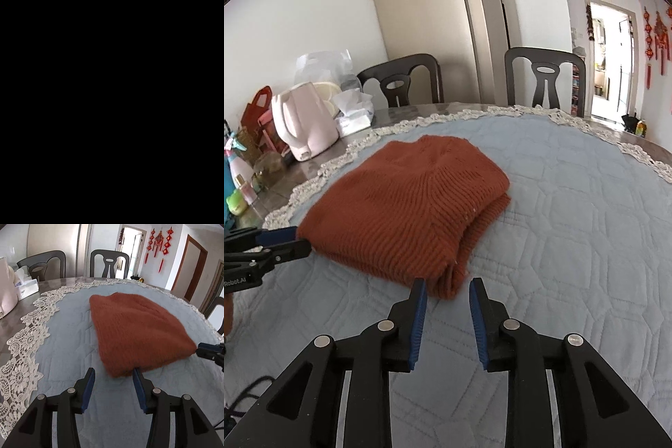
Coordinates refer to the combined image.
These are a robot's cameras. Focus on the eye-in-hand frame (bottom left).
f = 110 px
From this vantage point, how far off is the blue quilted mat near <66, 348>?
a: 7.9 centimeters b: 3.9 centimeters c: 15.8 centimeters
Answer:
c
For the log: distance between the rust-orange knitted sweater near <137, 331> and the surface at <63, 366>?
a: 24.1 centimeters b: 2.5 centimeters c: 11.4 centimeters d: 5.4 centimeters
Answer:
c
Could you estimate how far the surface at <166, 293> is from the camera?
a: 101.2 centimeters b: 49.9 centimeters
Answer:
b
Give me the depth of the rust-orange knitted sweater near <137, 331>.
a: 2.4 centimeters b: 7.8 centimeters c: 4.3 centimeters d: 14.1 centimeters
Answer:
d
Is the surface at <188, 307> less than 70 centimeters from the camera?
a: Yes b: No
Answer:
a
